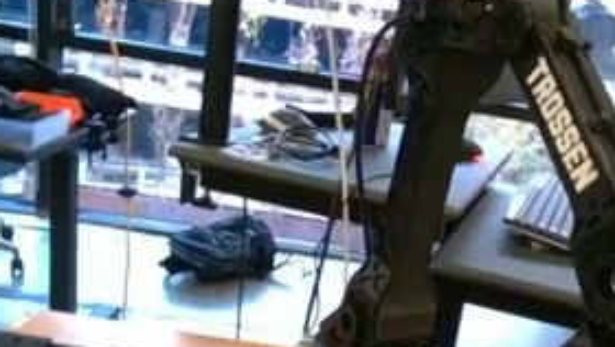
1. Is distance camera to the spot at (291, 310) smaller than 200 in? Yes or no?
Yes.
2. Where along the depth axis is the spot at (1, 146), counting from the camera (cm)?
It's about 194.9 cm away.
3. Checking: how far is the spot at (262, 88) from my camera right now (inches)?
Roughly 135.5 in.
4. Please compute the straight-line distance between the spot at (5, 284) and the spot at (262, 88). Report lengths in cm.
Around 137.5 cm, point to point.
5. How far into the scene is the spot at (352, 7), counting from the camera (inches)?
That's 125.4 in.
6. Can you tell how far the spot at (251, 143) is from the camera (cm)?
It's 121.9 cm away.
